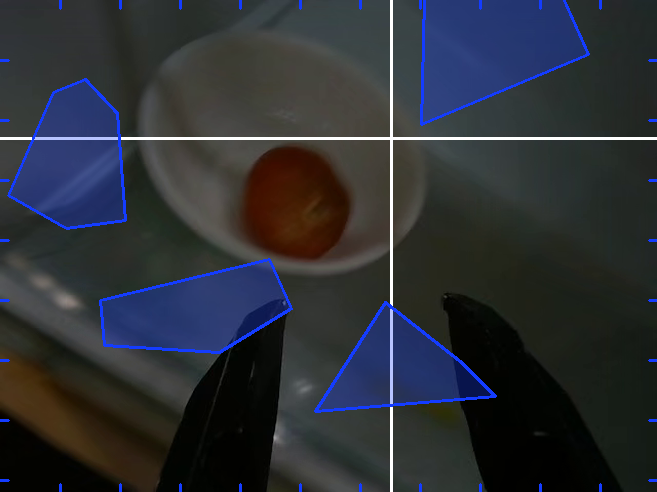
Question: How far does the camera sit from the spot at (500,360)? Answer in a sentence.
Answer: The distance from the camera to the spot at (500,360) is 8.2 centimetres.

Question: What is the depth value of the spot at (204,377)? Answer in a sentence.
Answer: By my estimate, the spot at (204,377) is 7.7 centimetres from the camera.

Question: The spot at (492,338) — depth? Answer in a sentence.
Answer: Looking through the camera, the spot at (492,338) is about 8.7 centimetres away.

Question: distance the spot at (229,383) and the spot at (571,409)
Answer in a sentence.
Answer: The segment joining the spot at (229,383) and the spot at (571,409) has a length of 6.0 centimetres.

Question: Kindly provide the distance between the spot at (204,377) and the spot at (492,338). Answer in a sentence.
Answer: The segment joining the spot at (204,377) and the spot at (492,338) has a length of 5.8 centimetres.

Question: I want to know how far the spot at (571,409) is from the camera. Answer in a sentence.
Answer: The spot at (571,409) has a depth from the camera of 7.2 centimetres.

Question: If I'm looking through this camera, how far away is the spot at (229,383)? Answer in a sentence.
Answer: The depth at the spot at (229,383) is 7.6 centimetres.

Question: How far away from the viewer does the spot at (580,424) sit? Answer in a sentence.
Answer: Relative to the camera, the spot at (580,424) sits at a depth of 6.9 centimetres.

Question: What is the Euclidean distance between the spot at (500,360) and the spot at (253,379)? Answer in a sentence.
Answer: Measured point to point, the spot at (500,360) and the spot at (253,379) are 4.8 centimetres apart.

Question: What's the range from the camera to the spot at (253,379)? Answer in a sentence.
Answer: From the viewpoint of this photo, the spot at (253,379) is 7.8 centimetres away.

